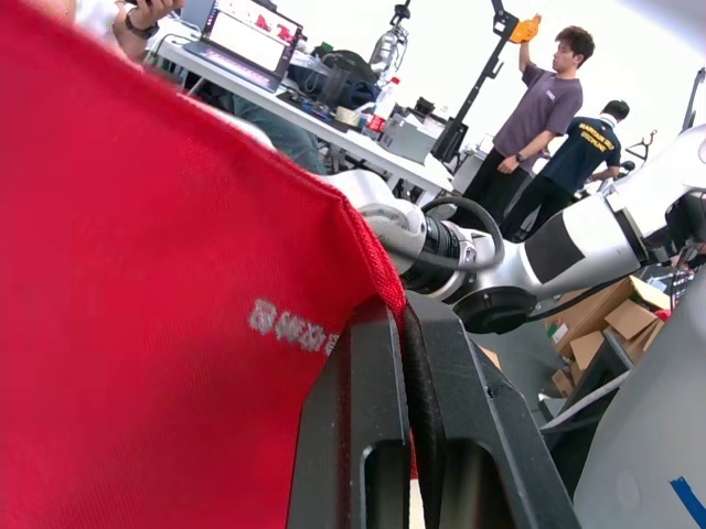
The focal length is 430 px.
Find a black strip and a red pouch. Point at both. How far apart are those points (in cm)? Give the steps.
Black strip: pixel (553, 252), depth ≈ 32.7 cm
Red pouch: pixel (184, 276), depth ≈ 10.5 cm
Offset in the image plane ≈ 19.4 cm
Depth offset = 32.7 - 10.5 = 22.2 cm
Straight-line distance = √(offset in the image plane² + depth offset²) = √(19.4² + 22.2²) = 29.5 cm
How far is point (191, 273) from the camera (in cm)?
10.5
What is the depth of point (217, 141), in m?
0.094
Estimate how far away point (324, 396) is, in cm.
6.8
